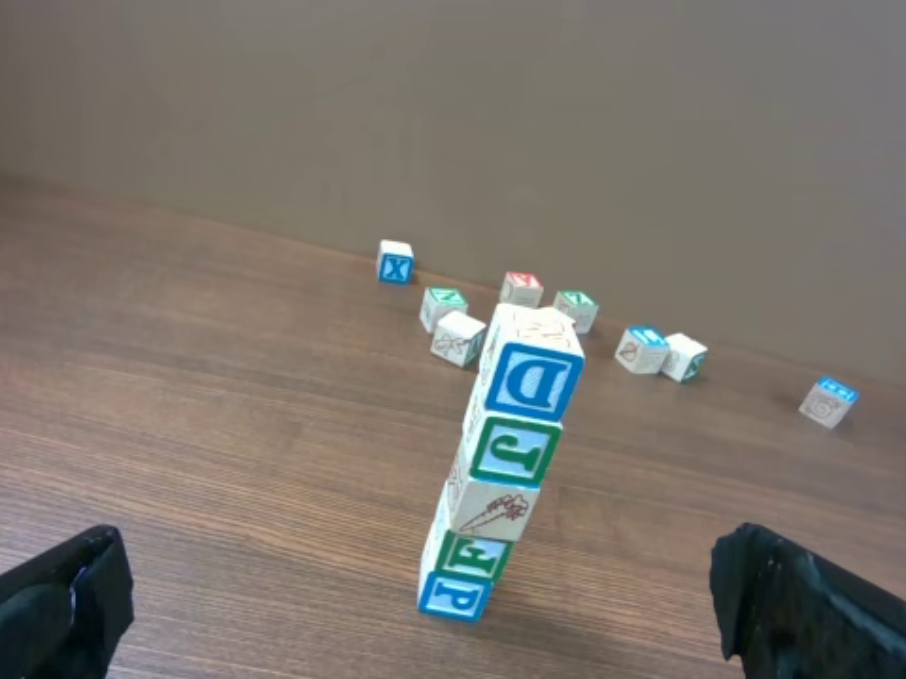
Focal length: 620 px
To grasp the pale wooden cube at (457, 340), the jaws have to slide right.
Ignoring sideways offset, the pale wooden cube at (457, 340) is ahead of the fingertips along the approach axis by 35 cm.
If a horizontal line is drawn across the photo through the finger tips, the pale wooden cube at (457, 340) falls above it.
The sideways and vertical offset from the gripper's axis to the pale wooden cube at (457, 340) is 2 cm to the right and 13 cm down.
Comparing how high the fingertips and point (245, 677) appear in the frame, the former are higher.
